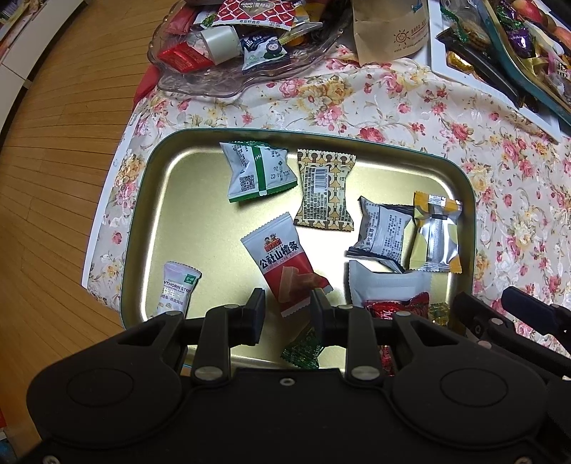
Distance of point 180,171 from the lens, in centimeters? 24.6 cm or so.
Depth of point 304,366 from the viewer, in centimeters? It's roughly 20.4 cm from the lens.
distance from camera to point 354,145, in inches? About 8.5 in.
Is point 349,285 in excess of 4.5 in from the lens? Yep.
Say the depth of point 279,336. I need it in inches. Somewhere near 8.5 in.
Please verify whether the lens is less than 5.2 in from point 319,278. Nope.
